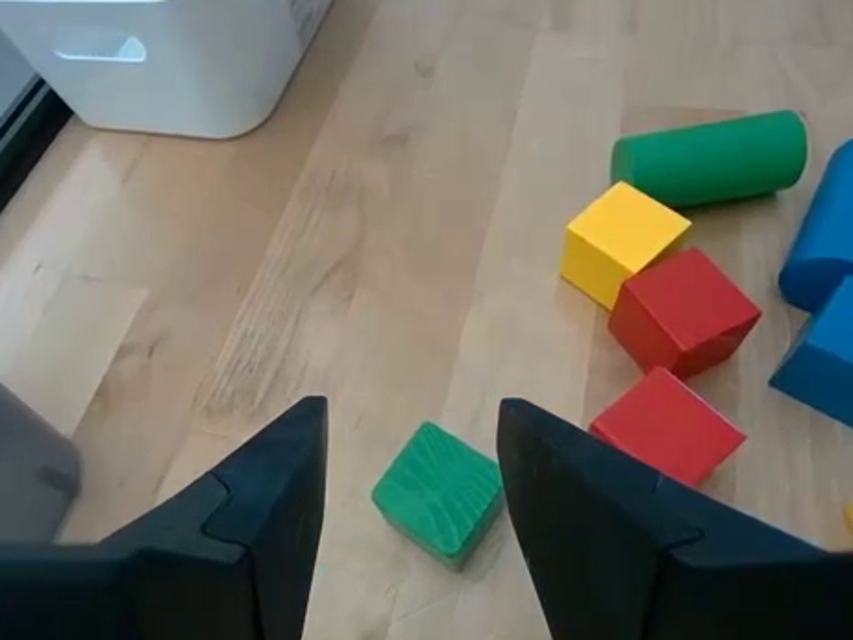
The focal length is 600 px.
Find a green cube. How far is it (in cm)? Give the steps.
Pixel: (437, 491)
Opposite edges: (409, 537), (475, 450)
Size in the image = √((475 - 409)² + (537 - 450)²) = 109 px
Real size ≈ 3.1 cm
Distance = focal length · real size / size in the image = 600 · 3.1 / 109 = 17.1 cm
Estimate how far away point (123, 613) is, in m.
0.036
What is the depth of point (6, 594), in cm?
3.5
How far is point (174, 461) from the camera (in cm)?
22.5
